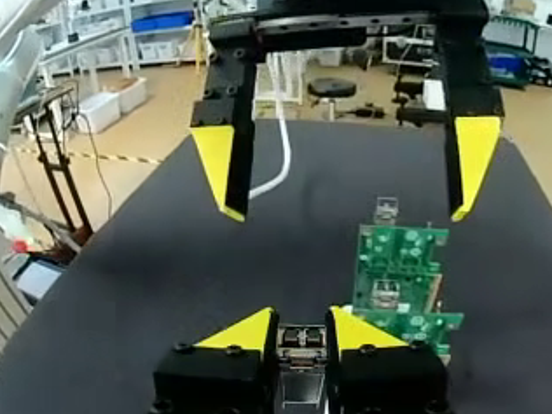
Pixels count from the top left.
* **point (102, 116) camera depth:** 9.5 ft
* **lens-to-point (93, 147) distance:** 8.7 ft
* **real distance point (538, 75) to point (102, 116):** 14.9 ft
